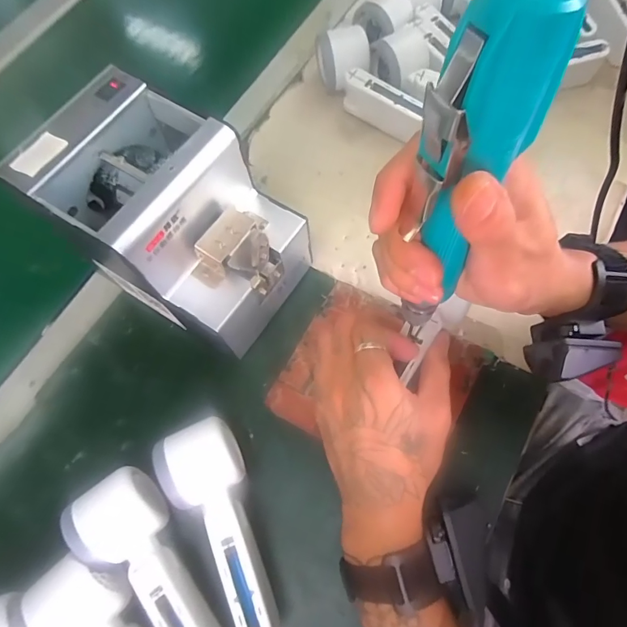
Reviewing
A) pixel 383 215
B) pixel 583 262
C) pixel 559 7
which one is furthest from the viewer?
pixel 583 262

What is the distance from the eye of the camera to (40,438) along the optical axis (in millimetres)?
377

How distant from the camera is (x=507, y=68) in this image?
140 mm

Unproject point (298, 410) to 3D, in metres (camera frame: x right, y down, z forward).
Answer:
(-0.011, 0.079, 0.336)

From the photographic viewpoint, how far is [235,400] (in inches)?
14.93

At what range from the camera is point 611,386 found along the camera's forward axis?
0.882 metres

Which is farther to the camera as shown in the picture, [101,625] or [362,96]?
[362,96]

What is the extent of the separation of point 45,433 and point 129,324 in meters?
0.117

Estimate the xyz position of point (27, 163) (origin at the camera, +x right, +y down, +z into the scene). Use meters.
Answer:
(-0.194, -0.100, 0.313)

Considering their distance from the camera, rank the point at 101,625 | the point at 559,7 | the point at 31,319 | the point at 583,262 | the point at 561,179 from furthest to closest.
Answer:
the point at 31,319, the point at 561,179, the point at 101,625, the point at 583,262, the point at 559,7

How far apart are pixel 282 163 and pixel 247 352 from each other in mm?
220

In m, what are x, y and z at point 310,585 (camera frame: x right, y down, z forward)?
(-0.001, 0.216, 0.318)

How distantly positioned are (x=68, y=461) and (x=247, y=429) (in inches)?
6.07

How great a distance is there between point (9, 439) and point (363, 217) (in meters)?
0.384

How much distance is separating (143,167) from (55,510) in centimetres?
29.4

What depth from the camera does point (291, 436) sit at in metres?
0.372

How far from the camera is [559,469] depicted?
1.389ft

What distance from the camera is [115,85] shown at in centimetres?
33.7

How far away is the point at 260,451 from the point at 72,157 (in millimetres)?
265

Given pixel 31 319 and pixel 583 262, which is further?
pixel 31 319

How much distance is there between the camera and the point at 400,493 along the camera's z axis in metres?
0.256

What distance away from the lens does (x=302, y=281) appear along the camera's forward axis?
0.422 meters

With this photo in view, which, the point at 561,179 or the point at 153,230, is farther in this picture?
the point at 561,179
